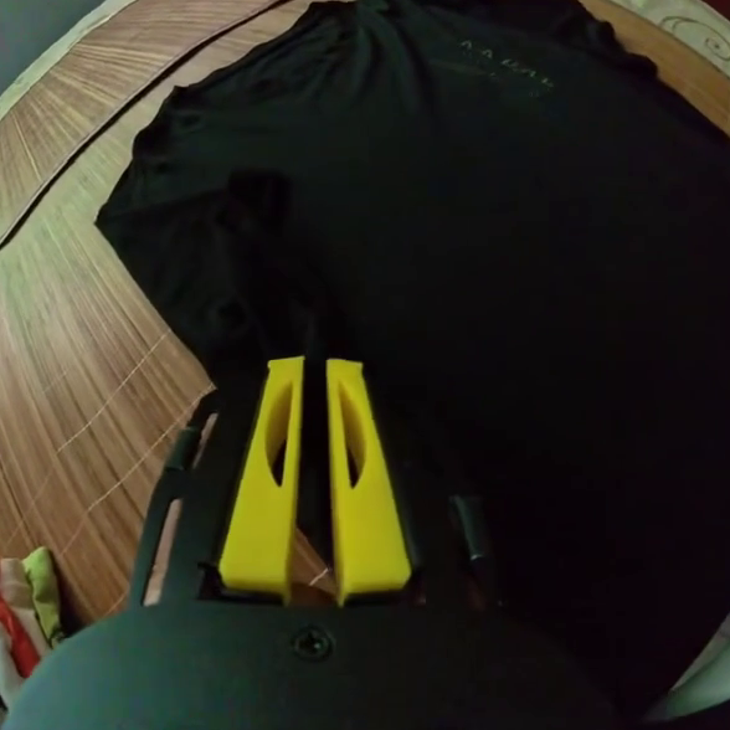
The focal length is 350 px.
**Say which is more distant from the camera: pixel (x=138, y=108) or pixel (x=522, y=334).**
Pixel (x=138, y=108).

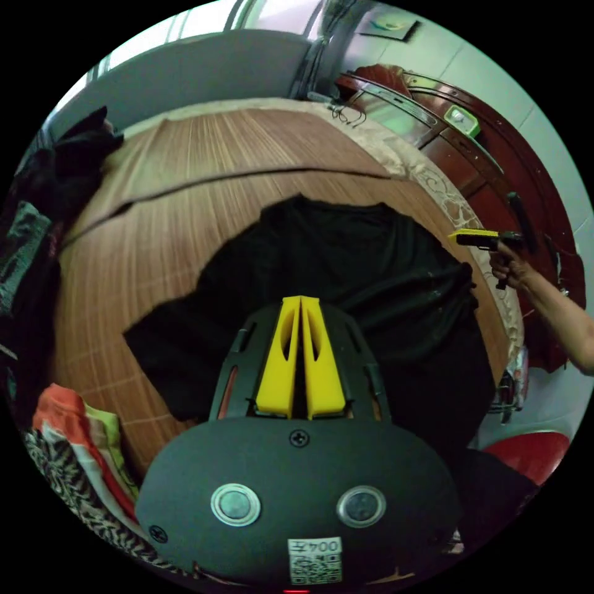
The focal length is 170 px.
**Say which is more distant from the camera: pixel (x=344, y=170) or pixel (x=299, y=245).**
Pixel (x=344, y=170).

